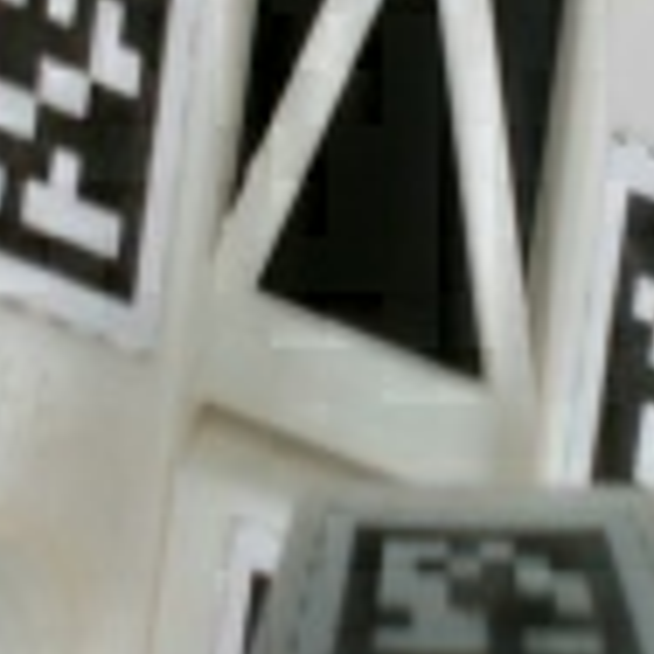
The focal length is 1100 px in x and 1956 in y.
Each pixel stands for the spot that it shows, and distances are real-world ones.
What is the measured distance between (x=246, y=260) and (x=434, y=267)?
8.8cm

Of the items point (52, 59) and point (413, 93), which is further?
point (413, 93)

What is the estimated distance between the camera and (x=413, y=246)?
216 mm

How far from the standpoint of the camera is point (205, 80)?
124 mm

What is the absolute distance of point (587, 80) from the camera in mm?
126

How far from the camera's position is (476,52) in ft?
0.438

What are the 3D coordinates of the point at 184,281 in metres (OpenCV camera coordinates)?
(-0.016, -0.003, 0.125)

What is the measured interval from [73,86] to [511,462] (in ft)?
0.189

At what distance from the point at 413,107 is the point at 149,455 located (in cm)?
10.2

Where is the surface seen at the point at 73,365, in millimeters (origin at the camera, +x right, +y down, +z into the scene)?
(-28, 2, 125)

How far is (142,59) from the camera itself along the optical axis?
12.4cm

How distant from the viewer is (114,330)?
0.410ft

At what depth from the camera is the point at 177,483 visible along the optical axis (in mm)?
126

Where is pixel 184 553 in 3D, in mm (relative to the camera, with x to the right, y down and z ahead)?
(-16, 15, 126)

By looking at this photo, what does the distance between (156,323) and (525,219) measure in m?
0.107

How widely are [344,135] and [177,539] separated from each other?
0.321ft

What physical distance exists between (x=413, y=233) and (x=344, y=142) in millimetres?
17

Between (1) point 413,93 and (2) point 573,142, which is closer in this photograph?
(2) point 573,142

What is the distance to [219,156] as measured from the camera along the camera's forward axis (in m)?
0.130

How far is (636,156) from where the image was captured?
0.123 metres

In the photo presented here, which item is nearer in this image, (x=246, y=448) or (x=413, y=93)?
(x=246, y=448)
